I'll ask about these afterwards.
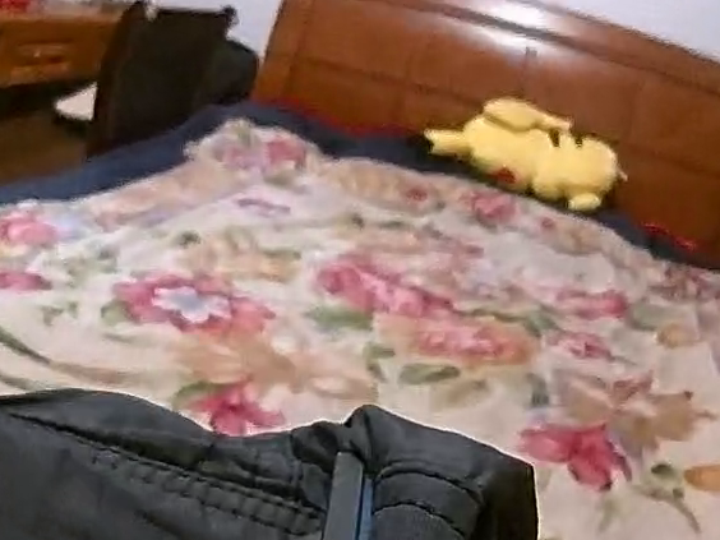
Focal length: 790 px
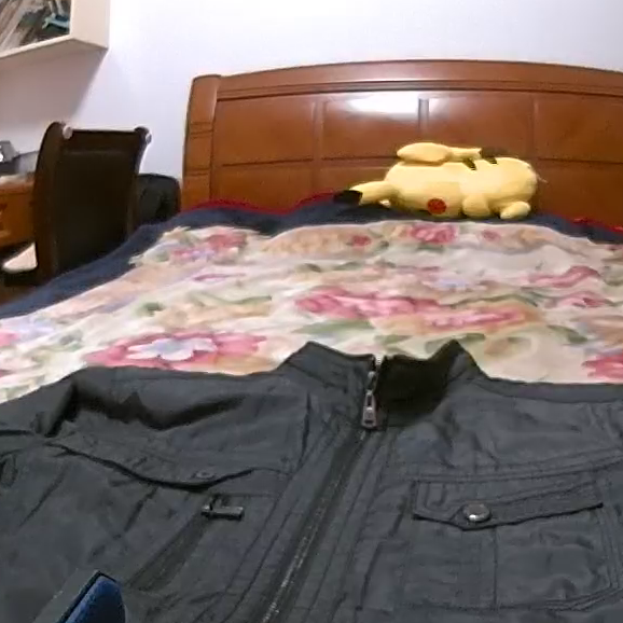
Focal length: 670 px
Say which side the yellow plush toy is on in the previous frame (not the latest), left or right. right
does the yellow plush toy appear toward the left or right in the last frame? right
